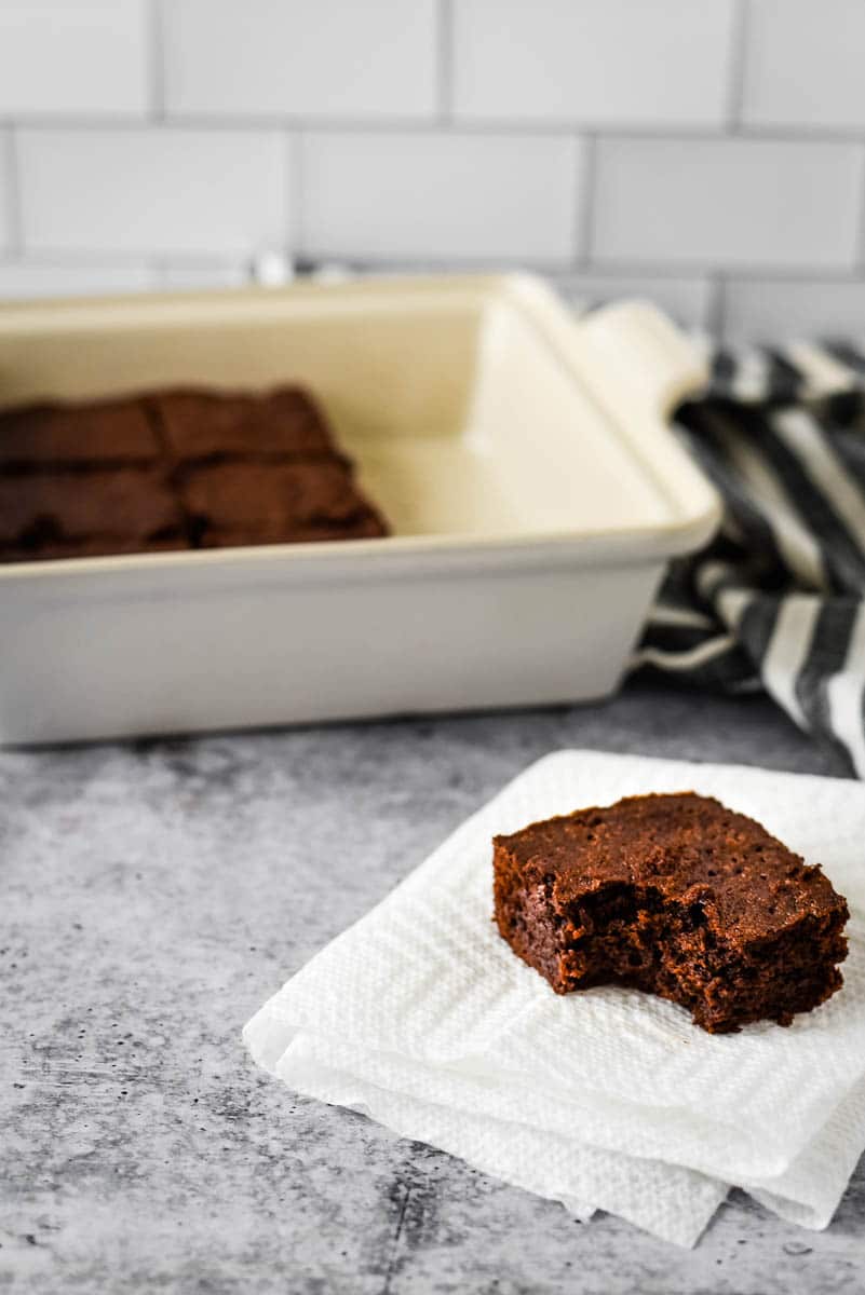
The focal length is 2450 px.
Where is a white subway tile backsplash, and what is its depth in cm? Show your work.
Position in the image: (441, 196)
Edge pixels: (303, 194), (580, 194)
Size in pixels = 580 - 303 = 277 px
Physical size ≈ 14.4 cm
Depth = focal length · physical size / size in pixels = 2450 · 14.4 / 277 = 127.4 cm
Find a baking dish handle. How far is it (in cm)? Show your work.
Position in the image: (644, 356)
Edge pixels: (586, 316), (697, 394)
Size in pixels = √((697 - 586)² + (394 - 316)²) = 136 px
Physical size ≈ 5.9 cm
Depth = focal length · physical size / size in pixels = 2450 · 5.9 / 136 = 106.3 cm
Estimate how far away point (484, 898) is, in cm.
83.4
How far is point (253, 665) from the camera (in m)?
0.92
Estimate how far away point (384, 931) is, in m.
0.81
